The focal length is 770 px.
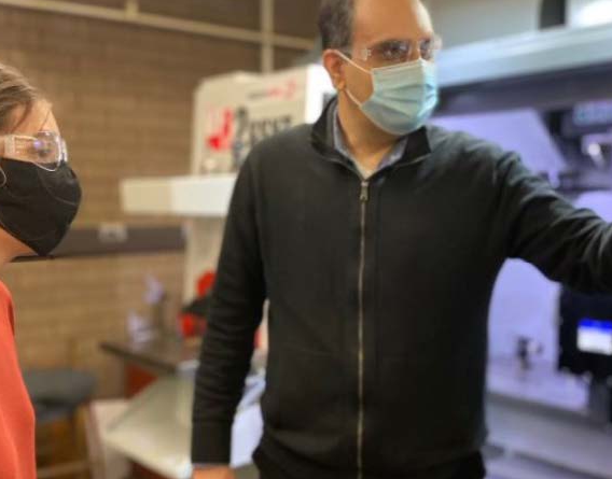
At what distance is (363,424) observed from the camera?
4.27 feet

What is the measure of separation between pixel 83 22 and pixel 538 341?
8.29 ft

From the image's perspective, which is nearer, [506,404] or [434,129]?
[434,129]

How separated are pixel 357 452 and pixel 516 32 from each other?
139cm

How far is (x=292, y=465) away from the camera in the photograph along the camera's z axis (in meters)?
1.37

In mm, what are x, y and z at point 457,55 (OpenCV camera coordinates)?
(435, -528, 2213)

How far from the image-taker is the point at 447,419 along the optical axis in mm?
1311

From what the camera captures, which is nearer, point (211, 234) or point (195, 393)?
point (195, 393)

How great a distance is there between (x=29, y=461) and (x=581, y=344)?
1866 mm

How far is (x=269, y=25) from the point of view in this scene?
4.36 meters

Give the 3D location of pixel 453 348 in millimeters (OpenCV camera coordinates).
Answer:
(255, 189, 1321)

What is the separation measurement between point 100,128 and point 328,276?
2.70m

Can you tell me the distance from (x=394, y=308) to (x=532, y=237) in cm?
26

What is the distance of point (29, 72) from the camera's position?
349 cm

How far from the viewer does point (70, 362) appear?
12.0 feet

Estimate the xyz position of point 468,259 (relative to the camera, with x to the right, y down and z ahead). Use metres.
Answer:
(0.28, 0.04, 1.31)

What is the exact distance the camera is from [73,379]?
3086 millimetres

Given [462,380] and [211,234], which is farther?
[211,234]

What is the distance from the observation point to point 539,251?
1.29m

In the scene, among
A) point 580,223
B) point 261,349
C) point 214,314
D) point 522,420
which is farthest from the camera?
point 522,420

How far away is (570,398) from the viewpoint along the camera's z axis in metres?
2.58

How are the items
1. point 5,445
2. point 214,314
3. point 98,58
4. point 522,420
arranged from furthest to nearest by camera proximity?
point 98,58 > point 522,420 > point 214,314 > point 5,445

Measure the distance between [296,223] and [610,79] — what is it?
1019 mm
